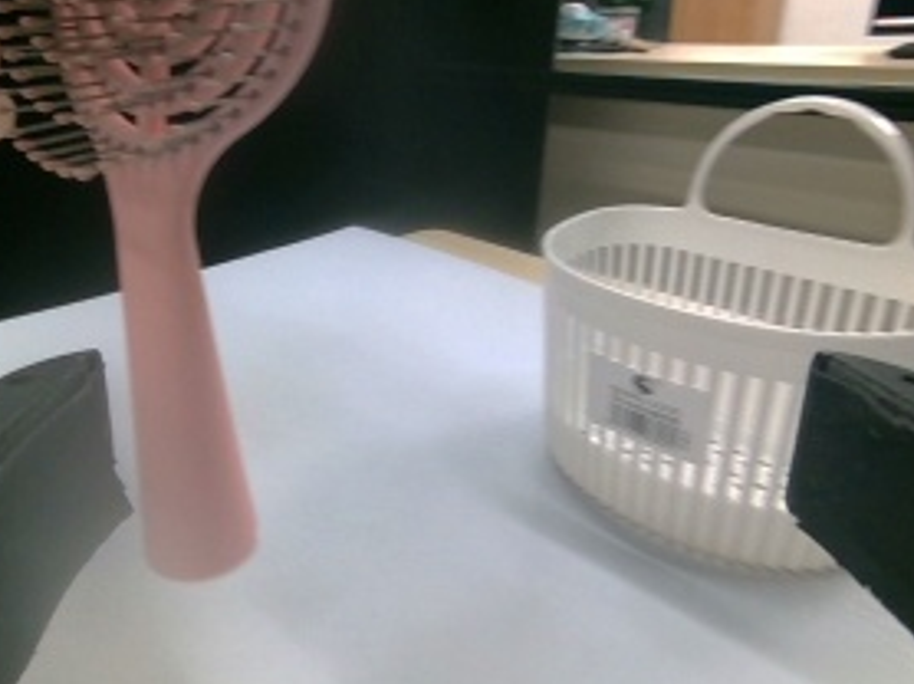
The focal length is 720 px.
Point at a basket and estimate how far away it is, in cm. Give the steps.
Position in the image: (649, 452)
Edges: (612, 508), (887, 123)
Size in the image = √((887 - 612)² + (508 - 123)²) = 473 px
Real size ≈ 18.1 cm
Depth = focal length · real size / size in the image = 720 · 18.1 / 473 = 27.6 cm
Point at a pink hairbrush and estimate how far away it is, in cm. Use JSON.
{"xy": [172, 44], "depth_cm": 15.0}
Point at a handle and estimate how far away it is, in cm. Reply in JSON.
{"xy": [879, 129], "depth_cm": 26.9}
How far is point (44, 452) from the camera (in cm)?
7.4
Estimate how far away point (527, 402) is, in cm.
38.1
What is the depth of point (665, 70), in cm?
129.8
